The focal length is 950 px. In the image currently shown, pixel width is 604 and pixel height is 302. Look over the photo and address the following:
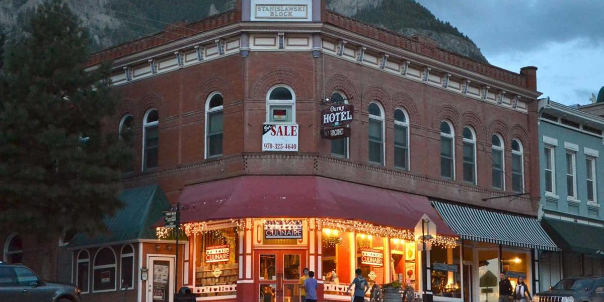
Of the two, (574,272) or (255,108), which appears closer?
(255,108)

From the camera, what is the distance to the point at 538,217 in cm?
3966

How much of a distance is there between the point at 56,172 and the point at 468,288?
16651mm

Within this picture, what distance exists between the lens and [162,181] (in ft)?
111

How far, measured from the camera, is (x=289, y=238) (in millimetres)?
30562

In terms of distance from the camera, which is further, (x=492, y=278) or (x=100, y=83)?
(x=492, y=278)

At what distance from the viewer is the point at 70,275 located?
116 ft

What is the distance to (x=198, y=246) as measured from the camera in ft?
107

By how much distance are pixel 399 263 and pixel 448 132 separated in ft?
18.8

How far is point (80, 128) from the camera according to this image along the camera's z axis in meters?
31.5

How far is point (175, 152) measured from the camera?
110 ft

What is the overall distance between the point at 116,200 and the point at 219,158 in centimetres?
367

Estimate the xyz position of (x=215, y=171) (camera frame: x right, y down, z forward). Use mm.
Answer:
(-2933, 706, 31953)

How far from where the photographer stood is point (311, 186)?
30.4 metres

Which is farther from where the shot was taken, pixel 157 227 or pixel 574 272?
pixel 574 272

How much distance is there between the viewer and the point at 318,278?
30.4 m

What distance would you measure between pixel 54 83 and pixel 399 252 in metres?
13.6

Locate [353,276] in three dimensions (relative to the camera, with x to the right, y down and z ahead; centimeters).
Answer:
(172, 422, 3192)

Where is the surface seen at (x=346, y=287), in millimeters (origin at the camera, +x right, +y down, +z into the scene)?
(1474, 4557, 31656)

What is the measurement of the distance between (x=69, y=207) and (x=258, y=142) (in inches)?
257

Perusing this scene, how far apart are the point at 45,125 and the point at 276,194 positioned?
7.76 metres
